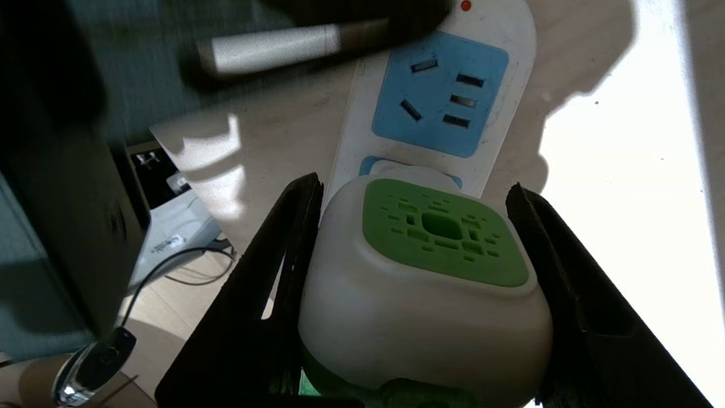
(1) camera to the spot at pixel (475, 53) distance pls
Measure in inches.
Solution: Its depth is about 5.8 inches.
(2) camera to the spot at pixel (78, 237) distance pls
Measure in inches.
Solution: Its depth is about 4.2 inches.
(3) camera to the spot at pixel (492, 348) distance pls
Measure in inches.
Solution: Its depth is about 2.8 inches.
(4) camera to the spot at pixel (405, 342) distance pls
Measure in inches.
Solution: Its depth is about 2.8 inches.
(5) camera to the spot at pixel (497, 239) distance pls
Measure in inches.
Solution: Its depth is about 3.5 inches.
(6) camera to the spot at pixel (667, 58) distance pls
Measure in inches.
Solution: Its depth is about 5.4 inches.
